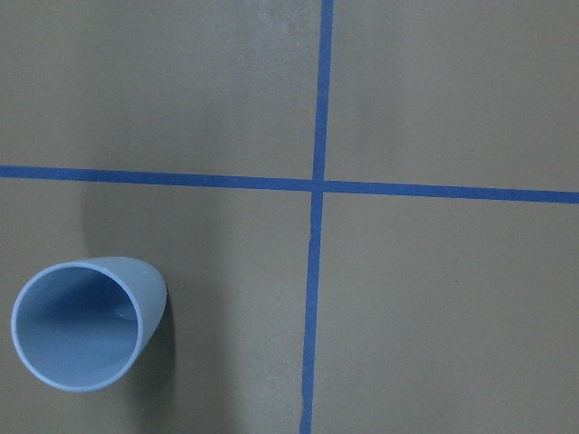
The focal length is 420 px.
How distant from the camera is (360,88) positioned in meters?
0.36

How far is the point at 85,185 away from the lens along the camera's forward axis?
0.35m

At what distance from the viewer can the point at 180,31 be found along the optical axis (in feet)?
1.15

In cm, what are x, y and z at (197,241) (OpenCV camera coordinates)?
(-7.9, 2.3, 35.7)

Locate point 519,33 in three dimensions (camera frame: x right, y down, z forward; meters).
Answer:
(0.199, -0.158, 0.359)

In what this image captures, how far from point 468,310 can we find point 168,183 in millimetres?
282

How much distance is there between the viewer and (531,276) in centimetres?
36.6

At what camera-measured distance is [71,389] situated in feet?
0.83

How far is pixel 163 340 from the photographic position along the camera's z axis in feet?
1.18

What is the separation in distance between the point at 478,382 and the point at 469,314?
61 millimetres

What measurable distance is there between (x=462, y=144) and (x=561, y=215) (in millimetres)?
108

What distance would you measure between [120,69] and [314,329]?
27.6 centimetres

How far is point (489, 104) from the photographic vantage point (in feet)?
1.18

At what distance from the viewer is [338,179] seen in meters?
0.36

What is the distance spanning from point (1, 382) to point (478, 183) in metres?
0.45

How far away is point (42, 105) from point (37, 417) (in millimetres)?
267

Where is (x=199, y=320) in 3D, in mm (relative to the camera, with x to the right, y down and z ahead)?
(-78, 90, 359)

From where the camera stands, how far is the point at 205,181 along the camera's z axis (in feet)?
1.17
